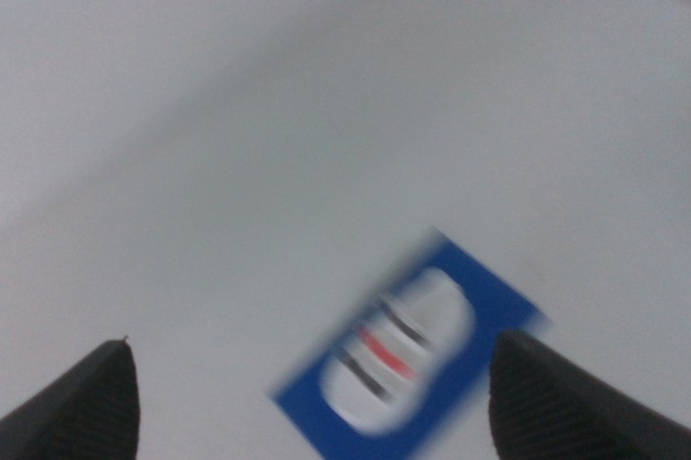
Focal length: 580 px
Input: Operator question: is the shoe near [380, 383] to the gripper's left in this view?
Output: nope
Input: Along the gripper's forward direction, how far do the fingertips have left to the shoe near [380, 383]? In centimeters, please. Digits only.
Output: 25
